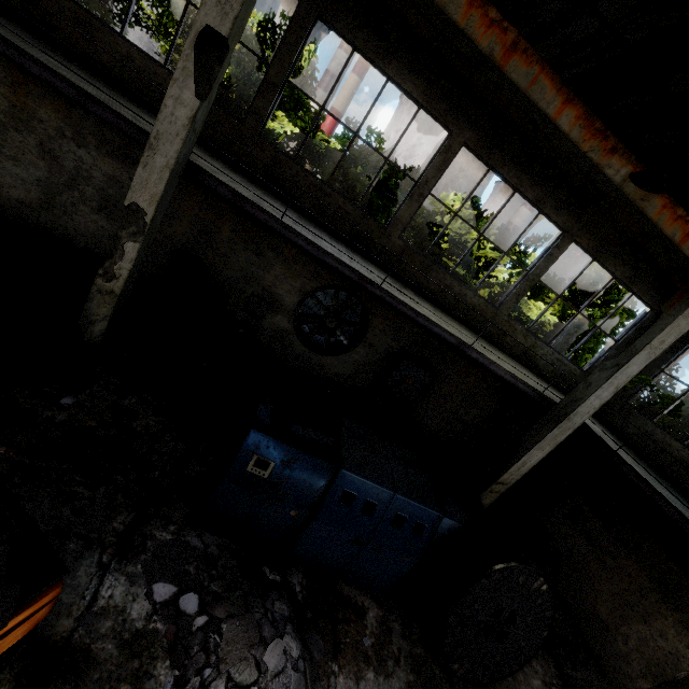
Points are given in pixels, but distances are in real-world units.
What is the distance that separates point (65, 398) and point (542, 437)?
389 inches

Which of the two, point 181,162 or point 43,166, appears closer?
point 181,162

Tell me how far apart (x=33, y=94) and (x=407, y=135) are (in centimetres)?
7678

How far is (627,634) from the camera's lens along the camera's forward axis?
795 cm

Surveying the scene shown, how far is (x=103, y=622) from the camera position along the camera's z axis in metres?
3.79

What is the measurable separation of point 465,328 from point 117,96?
31.6 ft

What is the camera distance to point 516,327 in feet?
34.1

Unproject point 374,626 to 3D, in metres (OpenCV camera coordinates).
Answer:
(0.48, 4.56, 5.58)

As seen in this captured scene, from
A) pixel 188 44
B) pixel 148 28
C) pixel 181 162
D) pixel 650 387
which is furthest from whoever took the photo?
pixel 148 28

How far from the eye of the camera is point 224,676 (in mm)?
3799

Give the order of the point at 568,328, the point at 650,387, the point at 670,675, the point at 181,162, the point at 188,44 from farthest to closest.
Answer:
the point at 568,328
the point at 650,387
the point at 670,675
the point at 181,162
the point at 188,44

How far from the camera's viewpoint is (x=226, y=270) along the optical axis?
9.20 meters

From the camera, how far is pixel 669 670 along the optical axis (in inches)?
282

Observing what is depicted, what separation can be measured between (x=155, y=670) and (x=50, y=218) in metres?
9.61

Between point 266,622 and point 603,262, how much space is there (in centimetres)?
1140

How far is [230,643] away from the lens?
3.99m

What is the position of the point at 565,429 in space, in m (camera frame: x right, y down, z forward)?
(5.31, 2.03, 8.27)

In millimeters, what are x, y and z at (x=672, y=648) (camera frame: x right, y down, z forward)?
(6914, 6414, 7266)

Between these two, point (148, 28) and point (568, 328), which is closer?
point (148, 28)

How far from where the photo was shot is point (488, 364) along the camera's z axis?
319 inches

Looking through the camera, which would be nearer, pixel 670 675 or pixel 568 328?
pixel 670 675

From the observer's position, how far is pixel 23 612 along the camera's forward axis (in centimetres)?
270

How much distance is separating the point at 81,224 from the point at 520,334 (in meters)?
12.3
